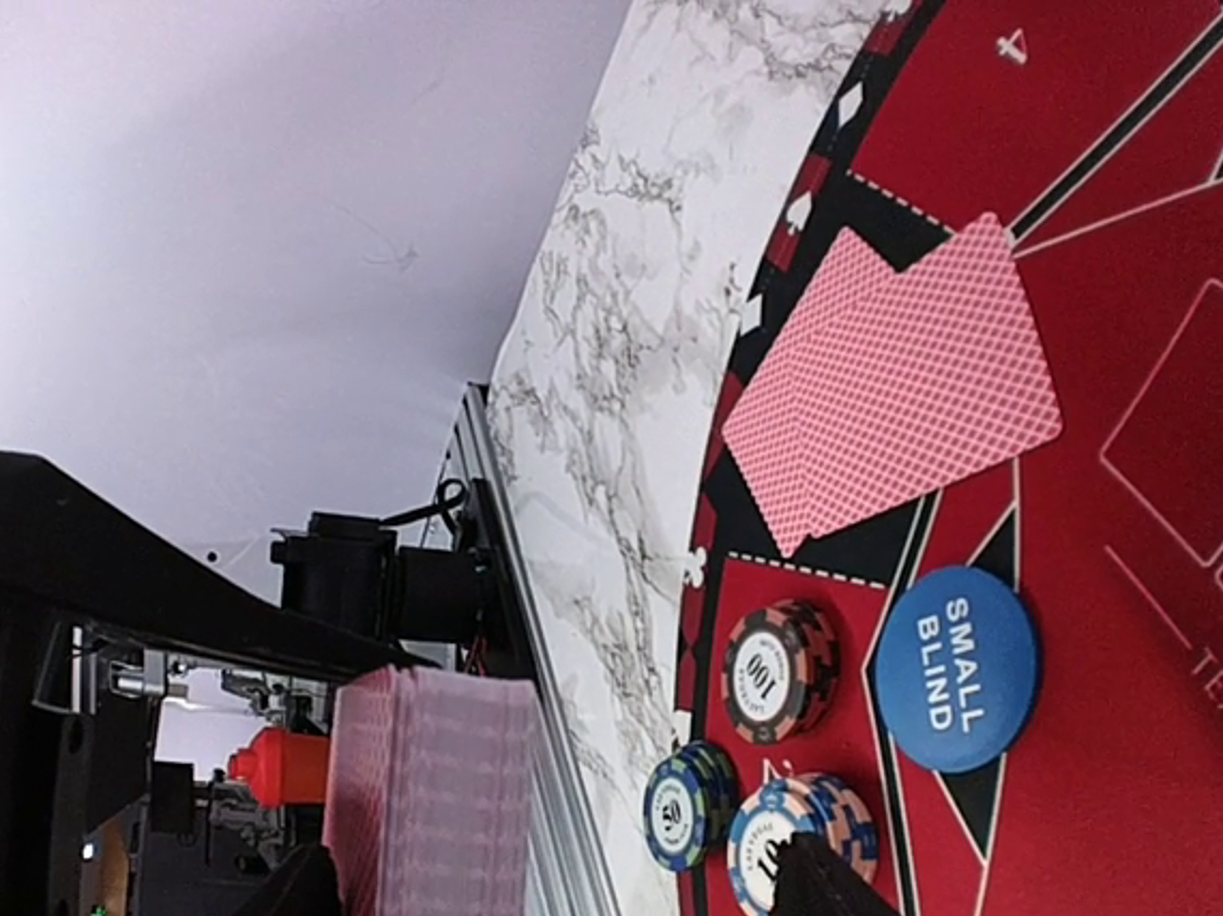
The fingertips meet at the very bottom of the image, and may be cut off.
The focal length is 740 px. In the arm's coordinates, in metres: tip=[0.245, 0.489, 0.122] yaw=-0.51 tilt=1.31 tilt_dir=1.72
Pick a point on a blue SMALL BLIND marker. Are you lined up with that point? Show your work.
Blue SMALL BLIND marker: at (960, 663)
Spot straight below the gripper: (1005, 815)
Gap right in the picture ≈ -0.005 m
Gap up in the picture ≈ 0.036 m
Picture right, in the arm's axes = (cos(yaw), sin(yaw)) = (cos(-0.51), sin(-0.51)) = (0.873, -0.488)
Picture up, in the arm's axes = (-sin(yaw), cos(yaw)) = (0.488, 0.873)
Move = gap right × picture right + gap up × picture up = -0.005 × (0.873, -0.488) + 0.036 × (0.488, 0.873) = (0.013, 0.034) m
Goal = tip + move = (0.245, 0.489) + (0.013, 0.034) = (0.258, 0.523) m
Length of the move = √(0.013² + 0.034²) = 0.036 m
Lined up (within 0.02 m)? 0.036 ≥ 0.02, so no
